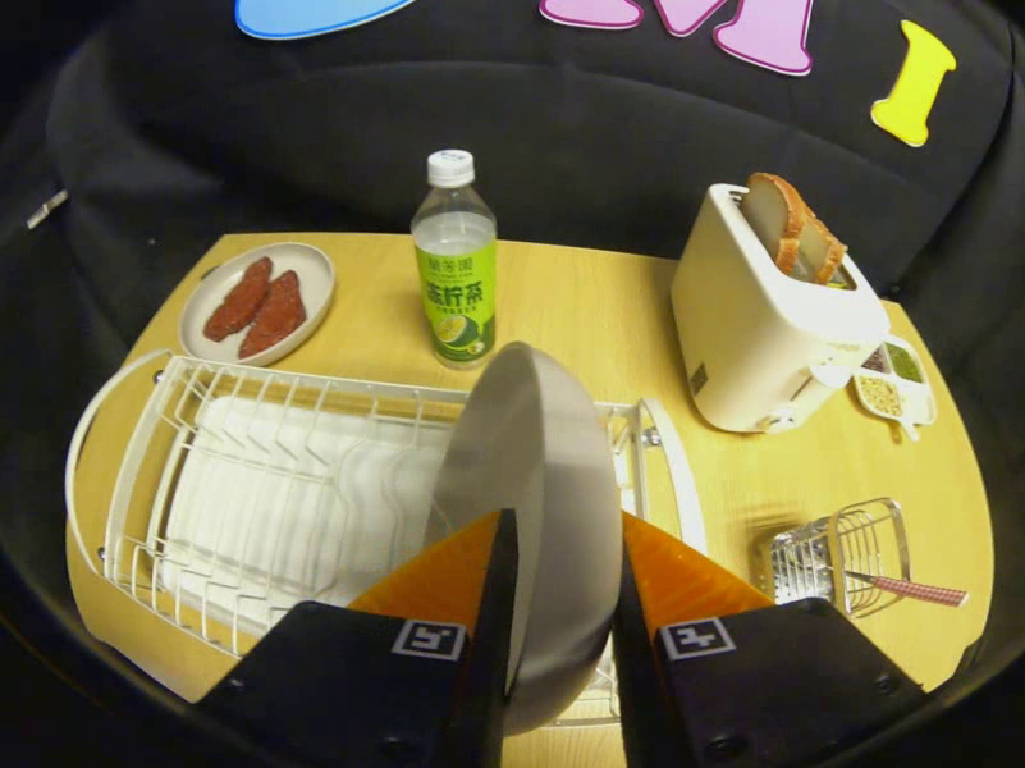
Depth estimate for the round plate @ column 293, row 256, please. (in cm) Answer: About 41.3 centimetres.
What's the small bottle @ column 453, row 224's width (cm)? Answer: Probably around 5.5 centimetres.
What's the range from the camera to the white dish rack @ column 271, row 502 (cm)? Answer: Around 24.5 centimetres.
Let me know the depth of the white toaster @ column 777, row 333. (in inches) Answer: Its depth is about 10.3 inches.
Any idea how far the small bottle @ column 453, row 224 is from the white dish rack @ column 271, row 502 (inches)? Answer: They're about 10.8 inches apart.
